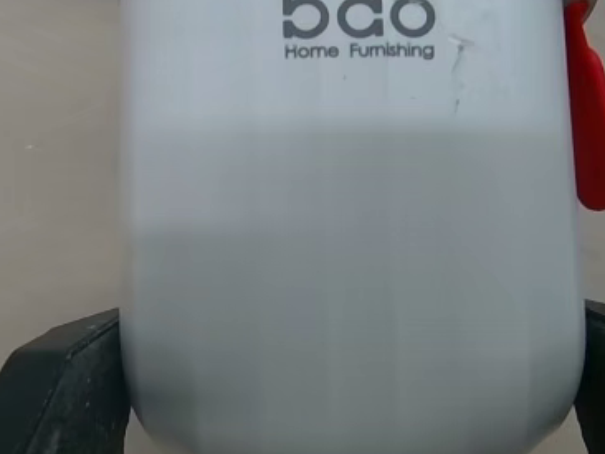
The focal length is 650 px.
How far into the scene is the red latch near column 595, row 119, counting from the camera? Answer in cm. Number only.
10.0
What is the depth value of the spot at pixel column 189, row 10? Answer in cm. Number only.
8.9
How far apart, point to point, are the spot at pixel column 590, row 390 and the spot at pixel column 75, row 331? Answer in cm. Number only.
7.2
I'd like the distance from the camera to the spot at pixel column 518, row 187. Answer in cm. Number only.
8.4
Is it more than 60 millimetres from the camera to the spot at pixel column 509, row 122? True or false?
True.
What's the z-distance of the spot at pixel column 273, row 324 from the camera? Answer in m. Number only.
0.079
